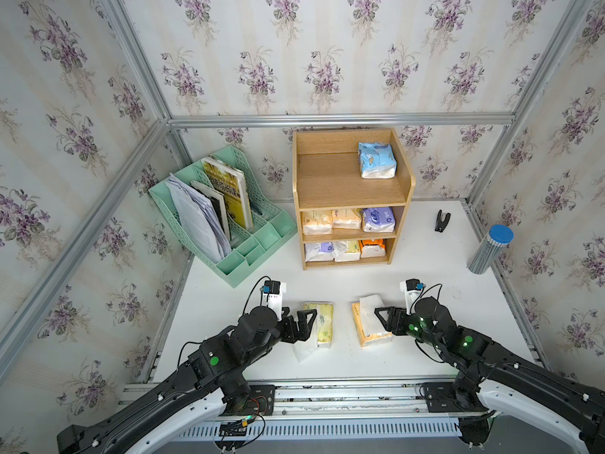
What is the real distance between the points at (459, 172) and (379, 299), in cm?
66.6
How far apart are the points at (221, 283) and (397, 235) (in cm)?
62.9
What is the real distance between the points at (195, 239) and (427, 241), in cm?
87.4
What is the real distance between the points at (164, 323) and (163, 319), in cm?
1.3
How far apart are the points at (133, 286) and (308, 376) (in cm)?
57.8
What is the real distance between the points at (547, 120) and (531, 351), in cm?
69.6
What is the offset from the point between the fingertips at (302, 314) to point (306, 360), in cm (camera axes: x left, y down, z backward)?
-0.6, 15.8, -7.0
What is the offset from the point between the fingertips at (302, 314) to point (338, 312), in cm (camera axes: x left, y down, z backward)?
-10.3, 4.0, -14.8
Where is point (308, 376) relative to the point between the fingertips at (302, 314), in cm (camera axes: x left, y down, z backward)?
-1.2, 19.3, -4.7
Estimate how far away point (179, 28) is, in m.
0.773
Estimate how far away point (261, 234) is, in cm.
101.8
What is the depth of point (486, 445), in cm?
69.1
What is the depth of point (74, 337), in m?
0.634
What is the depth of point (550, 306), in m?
0.862
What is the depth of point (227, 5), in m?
0.741
